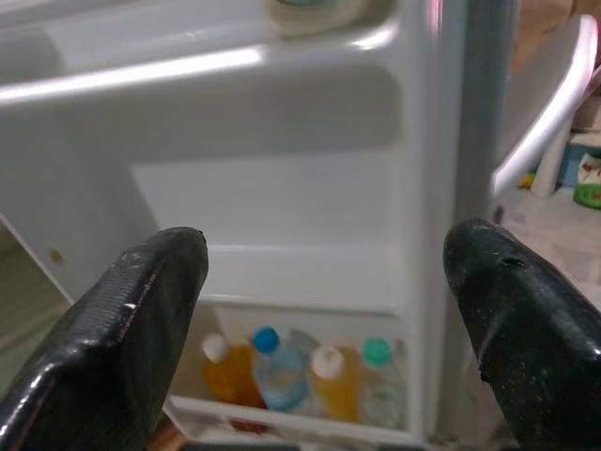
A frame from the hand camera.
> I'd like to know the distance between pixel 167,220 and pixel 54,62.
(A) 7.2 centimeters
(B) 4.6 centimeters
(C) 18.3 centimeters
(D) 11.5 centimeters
C
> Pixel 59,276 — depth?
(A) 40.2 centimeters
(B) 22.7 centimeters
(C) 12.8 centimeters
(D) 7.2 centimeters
A
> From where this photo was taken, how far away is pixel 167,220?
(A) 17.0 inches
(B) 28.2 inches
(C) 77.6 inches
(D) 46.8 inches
A
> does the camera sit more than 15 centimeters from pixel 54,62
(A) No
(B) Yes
B
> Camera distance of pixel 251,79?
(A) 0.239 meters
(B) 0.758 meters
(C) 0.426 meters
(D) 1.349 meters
A
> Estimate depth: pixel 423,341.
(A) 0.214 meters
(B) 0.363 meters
B
